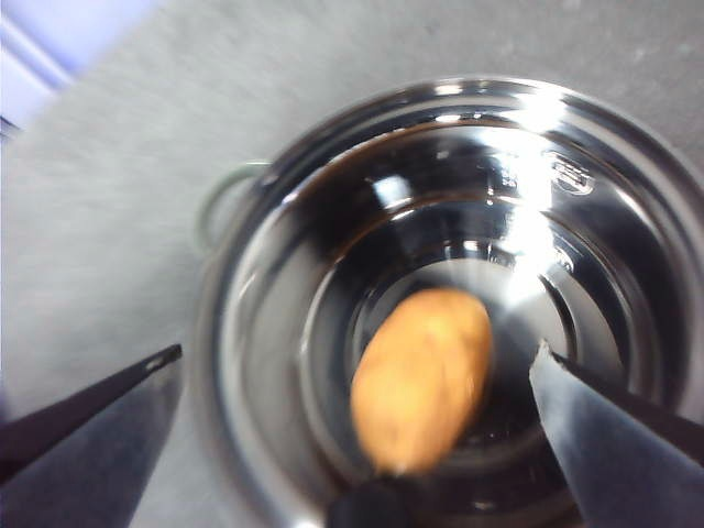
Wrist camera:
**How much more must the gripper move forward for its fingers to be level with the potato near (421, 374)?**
80mm

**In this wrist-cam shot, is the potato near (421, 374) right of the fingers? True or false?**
true

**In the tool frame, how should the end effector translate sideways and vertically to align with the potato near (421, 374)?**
right: 29mm / down: 59mm

